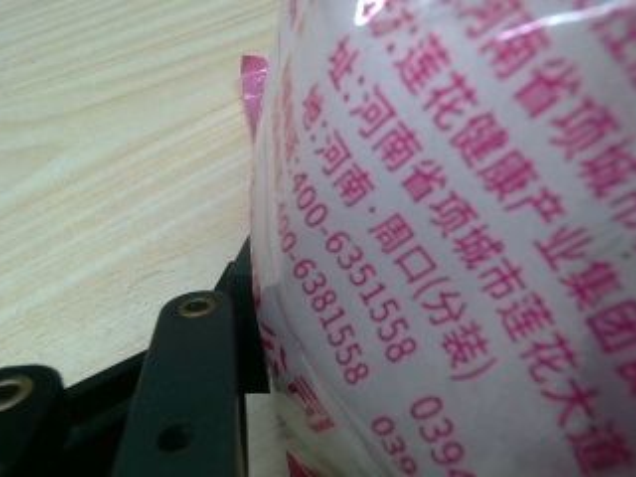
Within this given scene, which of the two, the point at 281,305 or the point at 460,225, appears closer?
the point at 460,225

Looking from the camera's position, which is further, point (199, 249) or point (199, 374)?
point (199, 249)

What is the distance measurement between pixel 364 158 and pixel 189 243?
8.1 cm

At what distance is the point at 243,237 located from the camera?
0.124 metres

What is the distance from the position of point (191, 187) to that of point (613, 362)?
4.63 inches

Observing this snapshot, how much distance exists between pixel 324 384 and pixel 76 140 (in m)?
0.125

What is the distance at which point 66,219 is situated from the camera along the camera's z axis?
13.1 cm

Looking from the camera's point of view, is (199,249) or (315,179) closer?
(315,179)

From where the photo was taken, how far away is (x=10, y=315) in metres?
0.117

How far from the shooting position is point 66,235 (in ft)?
0.421

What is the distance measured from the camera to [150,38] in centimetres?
17.2

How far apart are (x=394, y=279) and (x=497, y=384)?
1.8 cm

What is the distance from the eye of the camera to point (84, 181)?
0.453ft

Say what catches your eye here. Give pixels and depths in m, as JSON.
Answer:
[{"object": "bag", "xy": [533, 247], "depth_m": 0.046}]

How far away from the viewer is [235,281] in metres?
0.090

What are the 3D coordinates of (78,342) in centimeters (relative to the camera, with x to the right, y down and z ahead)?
(-5.9, 2.6, 11.2)

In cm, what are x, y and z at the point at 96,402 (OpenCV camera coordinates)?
(-3.5, 2.6, 7.1)

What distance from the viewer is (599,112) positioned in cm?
4.1
